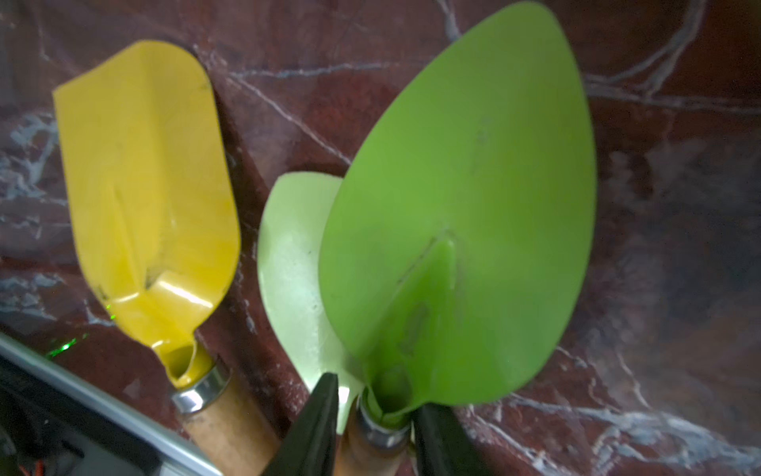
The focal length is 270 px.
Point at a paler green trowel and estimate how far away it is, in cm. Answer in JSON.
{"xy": [293, 268], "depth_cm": 9.9}
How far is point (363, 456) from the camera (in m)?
0.086
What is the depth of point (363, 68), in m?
0.082
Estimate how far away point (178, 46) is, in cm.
9.1
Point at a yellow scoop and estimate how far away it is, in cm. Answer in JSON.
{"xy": [144, 185], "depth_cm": 8.2}
